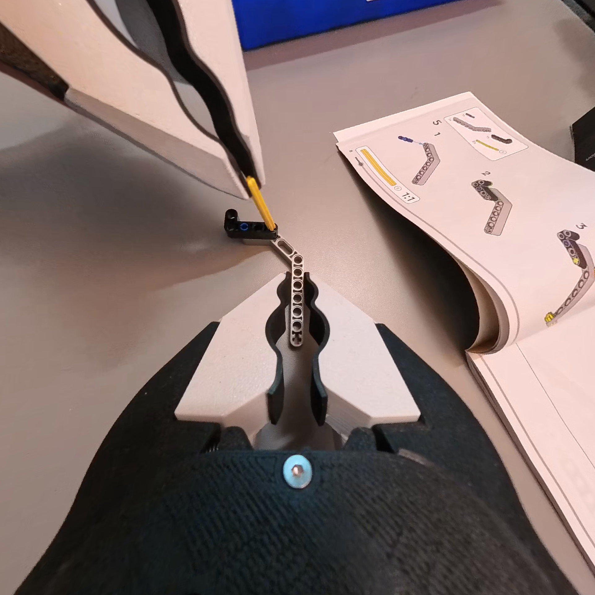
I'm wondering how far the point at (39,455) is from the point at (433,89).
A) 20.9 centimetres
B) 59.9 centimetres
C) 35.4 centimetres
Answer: C
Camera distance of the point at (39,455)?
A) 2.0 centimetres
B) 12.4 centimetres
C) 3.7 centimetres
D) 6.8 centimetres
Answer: B
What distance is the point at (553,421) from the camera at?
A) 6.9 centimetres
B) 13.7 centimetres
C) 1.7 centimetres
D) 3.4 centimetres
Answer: B
